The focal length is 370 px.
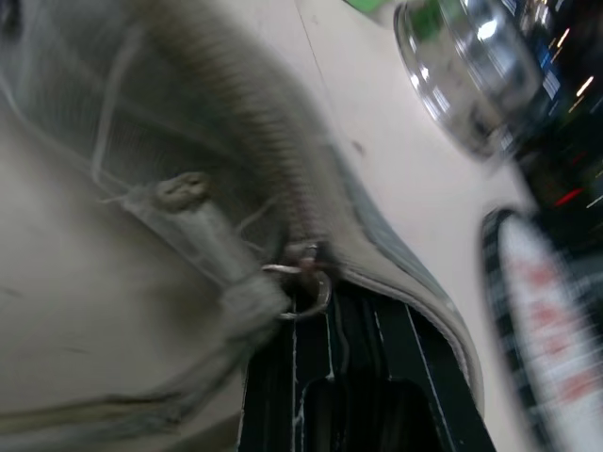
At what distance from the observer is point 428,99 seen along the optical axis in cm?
39.7

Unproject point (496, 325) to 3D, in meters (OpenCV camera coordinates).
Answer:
(0.163, 0.081, 0.302)

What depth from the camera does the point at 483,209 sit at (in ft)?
1.246

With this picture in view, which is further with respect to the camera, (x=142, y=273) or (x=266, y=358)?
(x=142, y=273)

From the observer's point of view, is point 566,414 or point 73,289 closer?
point 73,289

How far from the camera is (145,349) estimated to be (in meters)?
0.115

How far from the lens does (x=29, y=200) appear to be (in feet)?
0.375

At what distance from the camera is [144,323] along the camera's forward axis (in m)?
0.119

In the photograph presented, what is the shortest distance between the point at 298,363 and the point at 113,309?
8.0cm

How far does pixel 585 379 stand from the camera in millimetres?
338

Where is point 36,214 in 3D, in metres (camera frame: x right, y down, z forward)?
(-0.081, -0.004, 0.114)

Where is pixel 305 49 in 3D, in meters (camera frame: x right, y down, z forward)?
(0.007, -0.130, 0.272)

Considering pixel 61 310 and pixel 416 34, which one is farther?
pixel 416 34

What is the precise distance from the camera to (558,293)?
1.239 ft

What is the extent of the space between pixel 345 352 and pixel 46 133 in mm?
114

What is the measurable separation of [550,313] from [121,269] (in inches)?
14.90

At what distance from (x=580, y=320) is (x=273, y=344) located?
1.474ft

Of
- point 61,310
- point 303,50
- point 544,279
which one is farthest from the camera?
point 544,279

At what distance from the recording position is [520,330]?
0.973 feet

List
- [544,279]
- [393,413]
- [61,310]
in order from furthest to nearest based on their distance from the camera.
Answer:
[544,279], [61,310], [393,413]

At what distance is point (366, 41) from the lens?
346 millimetres

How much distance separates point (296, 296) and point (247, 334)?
11 millimetres
